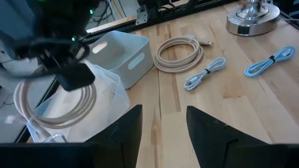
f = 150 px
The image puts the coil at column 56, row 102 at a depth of 46 centimetres.
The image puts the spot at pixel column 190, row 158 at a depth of 25 centimetres.
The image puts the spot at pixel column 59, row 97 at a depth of 47 centimetres.
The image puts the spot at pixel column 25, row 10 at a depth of 16 centimetres.
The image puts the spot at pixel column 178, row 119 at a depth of 31 centimetres.
